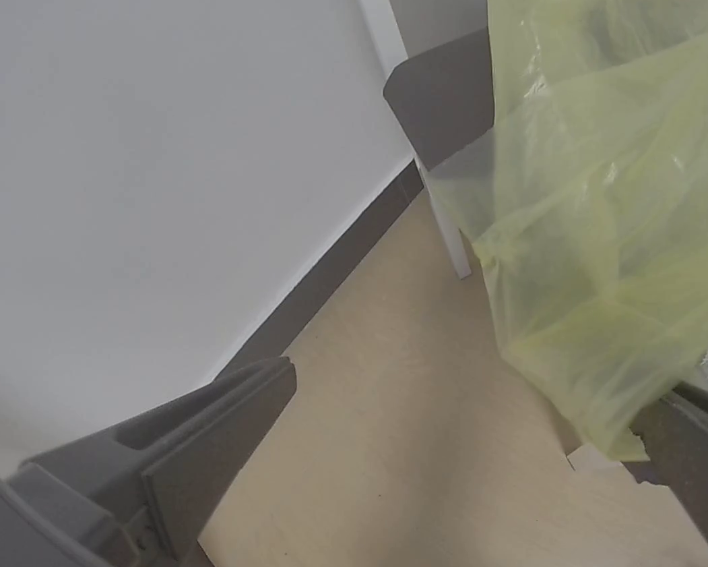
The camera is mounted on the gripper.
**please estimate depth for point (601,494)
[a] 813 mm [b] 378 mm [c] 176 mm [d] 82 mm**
b

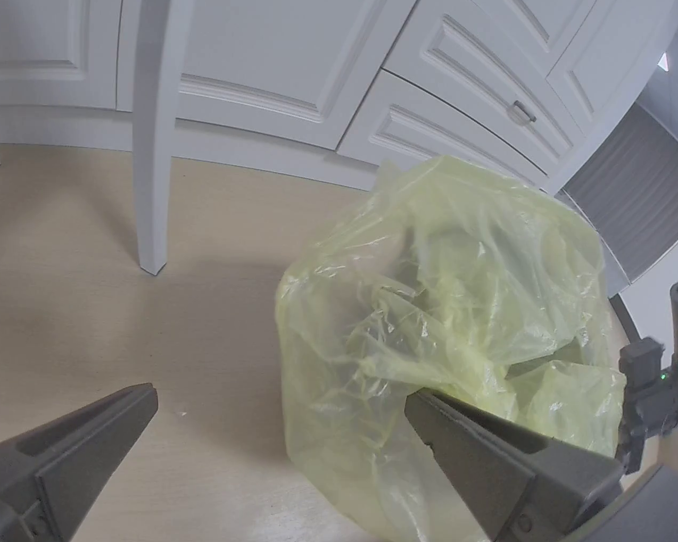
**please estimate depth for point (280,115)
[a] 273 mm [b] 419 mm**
b

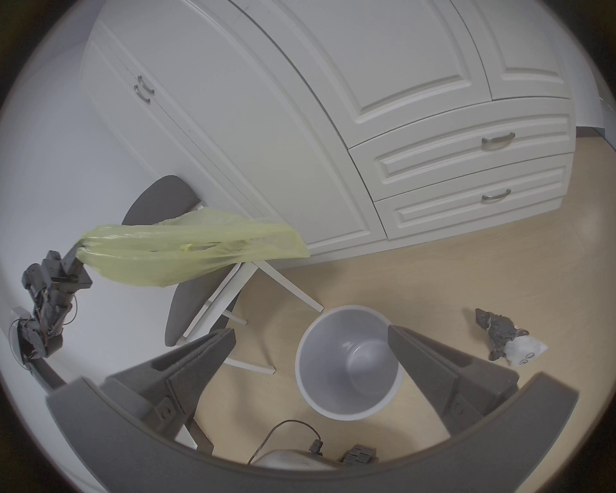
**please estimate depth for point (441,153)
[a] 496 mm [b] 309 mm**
b

